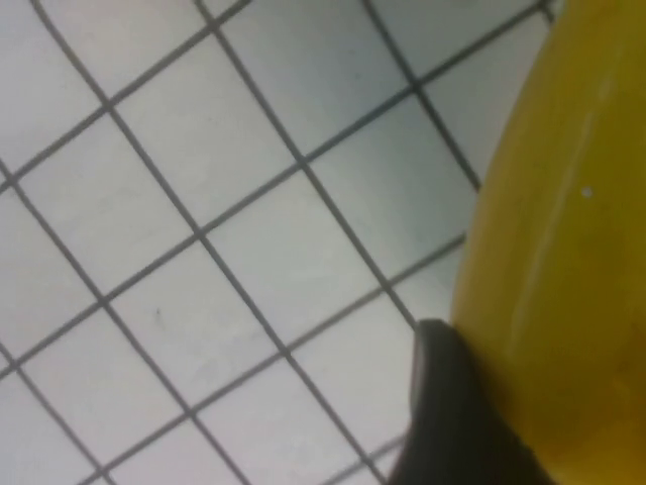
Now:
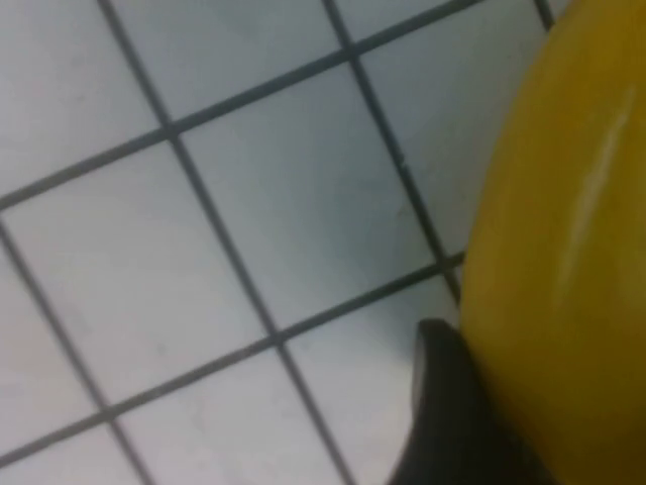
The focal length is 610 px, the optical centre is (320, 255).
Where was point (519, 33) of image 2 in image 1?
out of view
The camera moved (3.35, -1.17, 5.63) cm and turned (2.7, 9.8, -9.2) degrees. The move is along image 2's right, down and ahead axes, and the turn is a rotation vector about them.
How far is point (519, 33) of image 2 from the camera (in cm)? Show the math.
In image 1: out of view, so can't triangulate
Depth ≈ 15.1 cm
